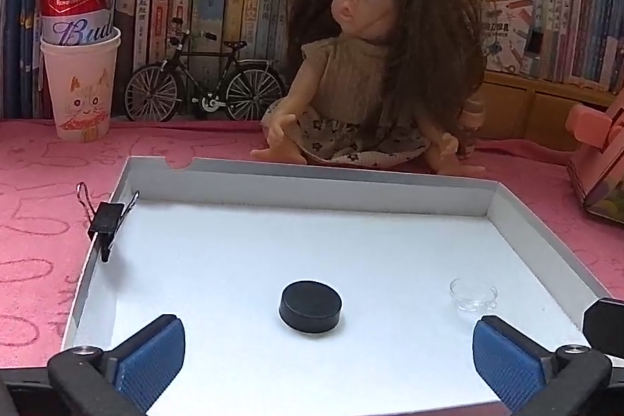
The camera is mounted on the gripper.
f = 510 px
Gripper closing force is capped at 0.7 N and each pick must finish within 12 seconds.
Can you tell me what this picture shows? A gripper reaches over a shallow white tray holding a black disc and a small clear dish, with a doll, a model bicycle and books behind it.
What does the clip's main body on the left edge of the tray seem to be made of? Black metal
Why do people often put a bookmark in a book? It helps them find the page where they stopped reading.
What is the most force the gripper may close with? 0.7 N
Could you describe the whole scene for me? A shallow white tray sits on a pink patterned cloth, with a black round object and a small clear dish inside and a binder clip on its left edge. Behind it are a long-haired doll, a miniature black bicycle and a paper cup in front of rows of books. Two gripper fingers with blue pads come in from the bottom corners.
